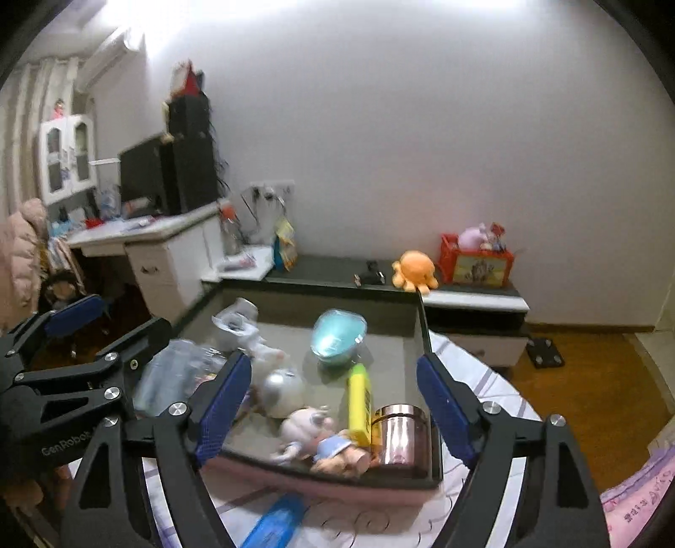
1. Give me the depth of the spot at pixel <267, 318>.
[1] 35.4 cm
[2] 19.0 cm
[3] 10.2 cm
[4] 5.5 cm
1
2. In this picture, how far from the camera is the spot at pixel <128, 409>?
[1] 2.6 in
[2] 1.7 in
1
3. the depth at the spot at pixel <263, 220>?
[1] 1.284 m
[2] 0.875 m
1
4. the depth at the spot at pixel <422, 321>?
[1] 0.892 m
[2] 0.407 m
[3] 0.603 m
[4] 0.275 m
4
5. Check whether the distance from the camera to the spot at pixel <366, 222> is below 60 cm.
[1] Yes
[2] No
2
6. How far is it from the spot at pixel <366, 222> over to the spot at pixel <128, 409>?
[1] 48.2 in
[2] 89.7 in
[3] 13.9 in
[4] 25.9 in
1
